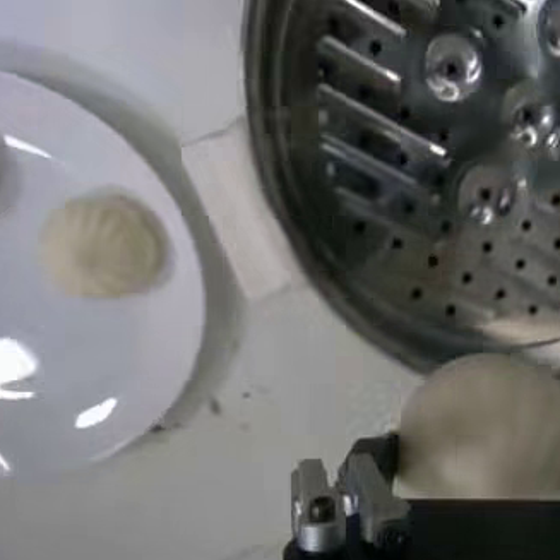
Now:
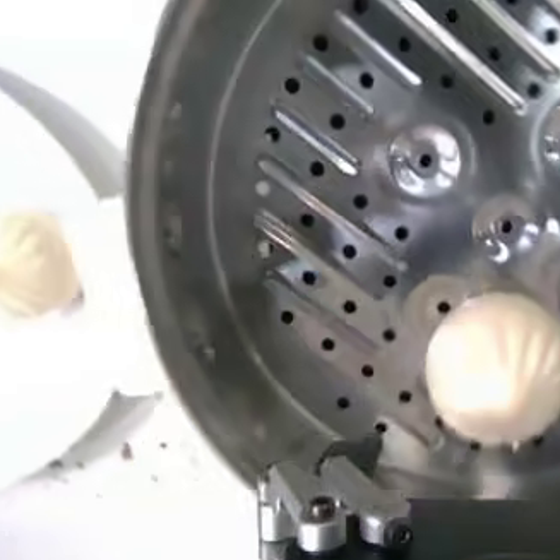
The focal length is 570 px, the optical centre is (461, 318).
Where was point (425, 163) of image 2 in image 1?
[452, 70]
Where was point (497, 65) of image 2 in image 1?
out of view
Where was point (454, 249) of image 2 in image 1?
[488, 139]
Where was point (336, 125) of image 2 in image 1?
[375, 51]
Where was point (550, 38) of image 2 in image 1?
out of view
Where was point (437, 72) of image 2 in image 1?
out of view
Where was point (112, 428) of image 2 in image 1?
[201, 386]
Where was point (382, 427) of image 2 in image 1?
[452, 309]
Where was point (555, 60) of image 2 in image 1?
out of view
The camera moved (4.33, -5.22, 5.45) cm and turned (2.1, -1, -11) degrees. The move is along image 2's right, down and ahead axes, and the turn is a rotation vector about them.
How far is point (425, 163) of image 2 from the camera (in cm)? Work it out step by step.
In image 1: (452, 70)
Lens distortion: small
Corrected for the turn = (452, 70) rotated by (-2.1, 1, 11) degrees = (507, 98)
Disparity in x = 507 - 425 = 82 px
Pixels from centre = 507 - 461 = 46 px
Depth = (focal length × move right - pixels from centre × move ahead) / disparity = (570 × 4.33 - 46 × 5.45) / 82 = (2468.1 - 250.7) / 82 = 2217.4 / 82 = 27.0 cm
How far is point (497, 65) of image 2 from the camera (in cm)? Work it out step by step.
In image 1: out of view, so can't triangulate
Depth by eye ≈ 26.4 cm
